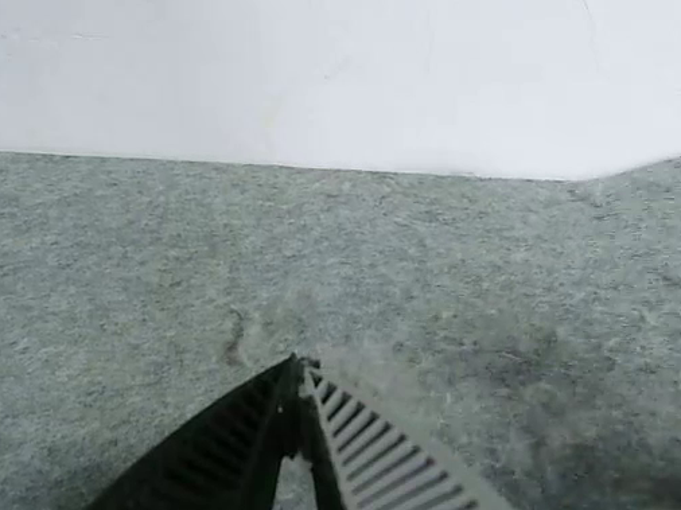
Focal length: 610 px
Relative to the camera, is point [376, 376] nearer than point [510, 143]? Yes or no?
=> yes
Is point [397, 160] more in the foreground than point [622, 362]? Yes or no?
=> no
Estimate depth: point [322, 125]. Give it in mm.
=> 447 mm
Work out how far point [151, 116] is from the camera's viewpoint. Give it in mm.
=> 454 mm
I'd like the distance from the camera to point [32, 80]. Give it in mm.
=> 445 mm
So how far is point [376, 376] from point [397, 160]? Give it in mm.
=> 219 mm
